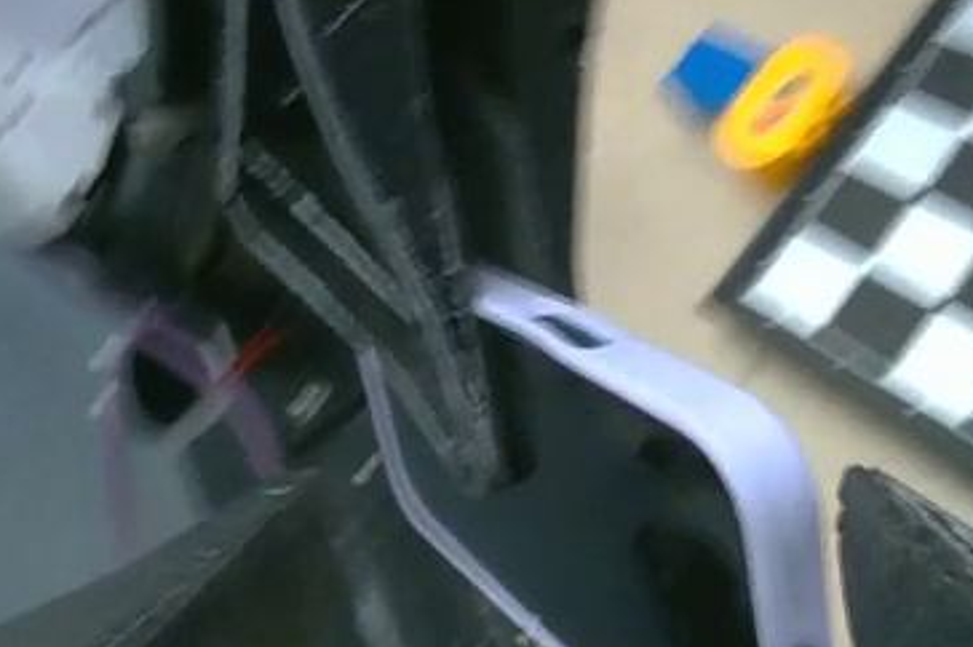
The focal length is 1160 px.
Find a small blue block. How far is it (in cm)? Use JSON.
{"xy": [717, 62], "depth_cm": 53.1}
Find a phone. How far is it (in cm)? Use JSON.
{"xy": [645, 541], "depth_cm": 17.8}
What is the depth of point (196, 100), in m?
0.219
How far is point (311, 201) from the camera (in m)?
0.218
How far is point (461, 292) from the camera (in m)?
0.201
